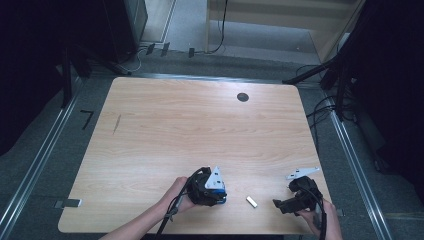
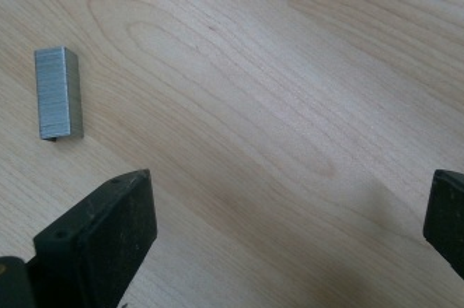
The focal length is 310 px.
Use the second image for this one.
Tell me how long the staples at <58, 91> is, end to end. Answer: 3.5cm
